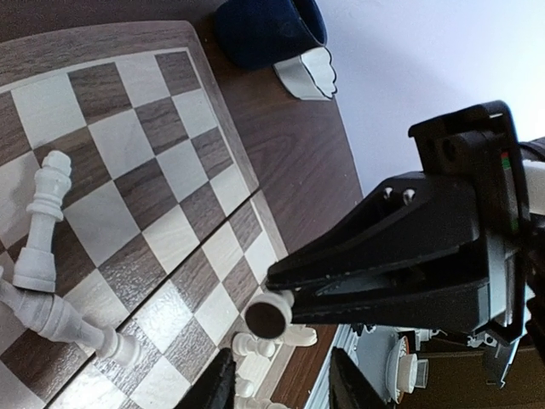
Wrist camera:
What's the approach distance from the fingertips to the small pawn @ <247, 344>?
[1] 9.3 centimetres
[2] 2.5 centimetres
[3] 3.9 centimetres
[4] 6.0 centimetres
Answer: 4
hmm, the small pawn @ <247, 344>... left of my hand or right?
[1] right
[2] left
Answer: 2
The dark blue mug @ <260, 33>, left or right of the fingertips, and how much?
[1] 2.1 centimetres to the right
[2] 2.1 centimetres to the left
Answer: 2
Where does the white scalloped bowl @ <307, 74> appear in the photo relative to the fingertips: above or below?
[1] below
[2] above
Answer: 2
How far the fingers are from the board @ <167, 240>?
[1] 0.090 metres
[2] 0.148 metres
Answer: 1
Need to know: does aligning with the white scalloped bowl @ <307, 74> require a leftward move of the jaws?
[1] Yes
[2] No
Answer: 2
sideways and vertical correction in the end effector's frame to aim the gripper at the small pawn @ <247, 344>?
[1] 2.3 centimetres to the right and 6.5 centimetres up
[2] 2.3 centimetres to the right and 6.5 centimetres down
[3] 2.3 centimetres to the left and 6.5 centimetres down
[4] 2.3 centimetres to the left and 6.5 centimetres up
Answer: 3
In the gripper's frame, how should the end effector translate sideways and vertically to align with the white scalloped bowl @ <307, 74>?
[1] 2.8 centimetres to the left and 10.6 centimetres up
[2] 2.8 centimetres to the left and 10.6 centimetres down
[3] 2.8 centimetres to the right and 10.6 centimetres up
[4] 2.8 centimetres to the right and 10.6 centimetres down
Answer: 3
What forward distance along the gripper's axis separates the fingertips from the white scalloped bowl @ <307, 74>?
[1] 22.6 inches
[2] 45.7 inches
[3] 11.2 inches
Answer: 3
